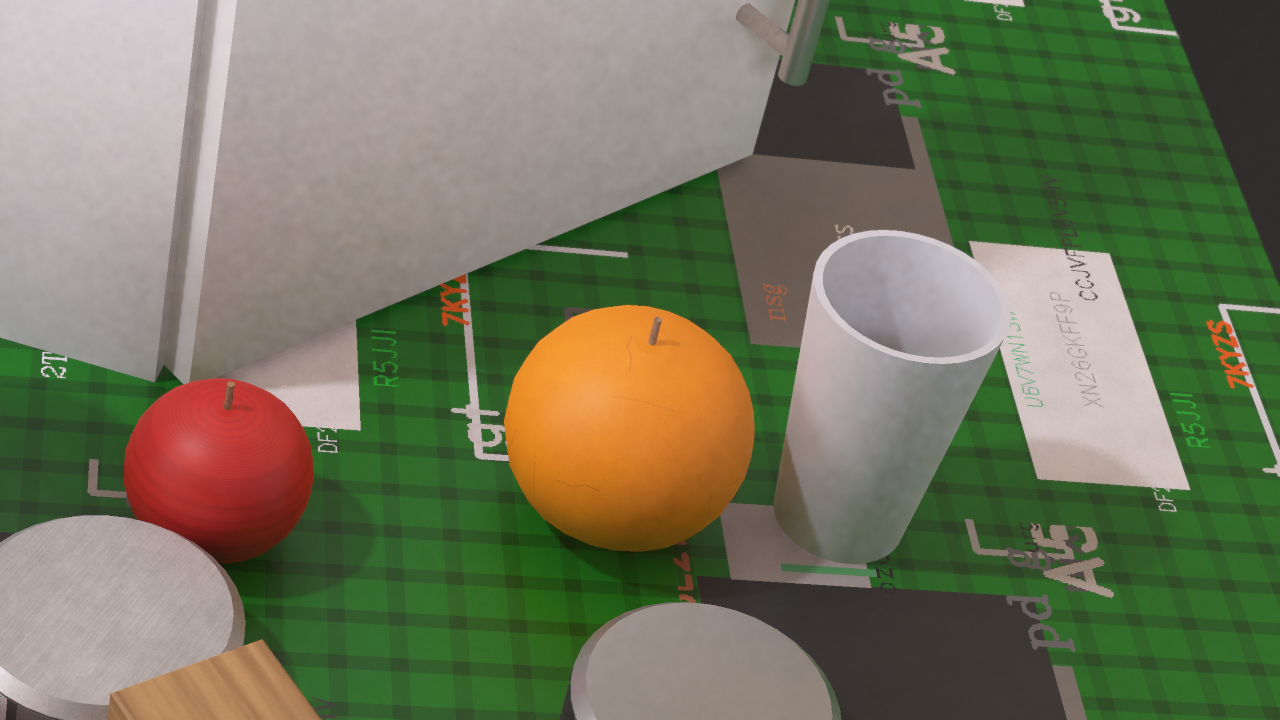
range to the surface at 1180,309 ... 113 centimetres
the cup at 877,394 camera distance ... 93 centimetres
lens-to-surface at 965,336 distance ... 96 centimetres
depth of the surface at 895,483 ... 96 centimetres
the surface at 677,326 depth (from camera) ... 95 centimetres
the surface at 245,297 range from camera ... 97 centimetres
